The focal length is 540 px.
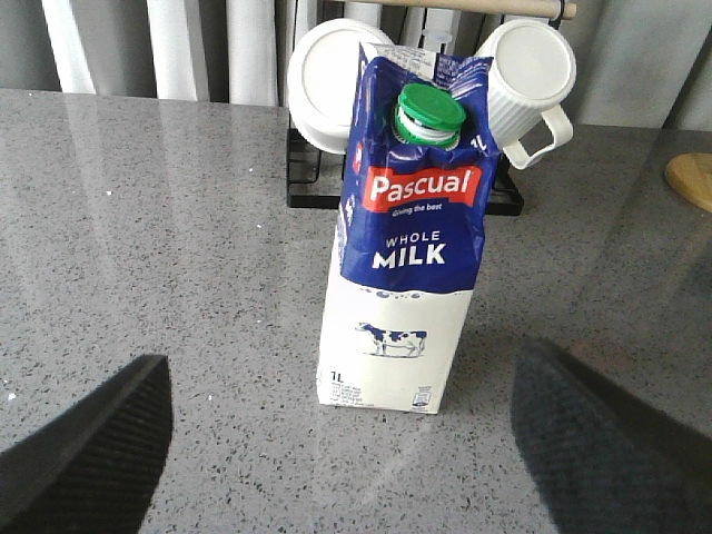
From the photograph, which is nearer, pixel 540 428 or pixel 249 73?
pixel 540 428

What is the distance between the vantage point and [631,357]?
391 mm

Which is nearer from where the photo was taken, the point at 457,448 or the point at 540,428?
the point at 540,428

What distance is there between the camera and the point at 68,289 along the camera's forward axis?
1.276ft

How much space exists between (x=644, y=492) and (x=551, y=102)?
38.8cm

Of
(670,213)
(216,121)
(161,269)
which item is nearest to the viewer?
(161,269)

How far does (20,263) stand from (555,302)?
40.6 centimetres

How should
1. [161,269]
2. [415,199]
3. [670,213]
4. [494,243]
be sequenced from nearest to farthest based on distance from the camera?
[415,199]
[161,269]
[494,243]
[670,213]

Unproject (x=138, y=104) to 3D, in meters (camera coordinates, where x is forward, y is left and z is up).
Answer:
(0.622, 0.247, 0.157)

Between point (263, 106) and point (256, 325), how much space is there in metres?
0.352

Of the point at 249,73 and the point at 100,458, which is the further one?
the point at 249,73

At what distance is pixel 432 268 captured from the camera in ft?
0.849

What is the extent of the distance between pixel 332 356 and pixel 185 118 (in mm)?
404

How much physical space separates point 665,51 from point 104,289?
0.658 metres

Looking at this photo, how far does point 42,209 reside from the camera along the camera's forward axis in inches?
17.98

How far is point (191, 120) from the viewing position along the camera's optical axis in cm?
60.4

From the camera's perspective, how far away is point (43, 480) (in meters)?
0.066

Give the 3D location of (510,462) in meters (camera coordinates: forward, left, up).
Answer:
(0.316, -0.089, -0.127)

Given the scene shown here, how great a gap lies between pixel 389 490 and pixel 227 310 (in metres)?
0.166

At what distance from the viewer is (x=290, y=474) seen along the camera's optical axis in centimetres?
29.8

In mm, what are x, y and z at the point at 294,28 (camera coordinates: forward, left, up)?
(591, 67, 231)

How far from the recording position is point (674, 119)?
72.0 centimetres

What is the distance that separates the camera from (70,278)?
39.8 centimetres
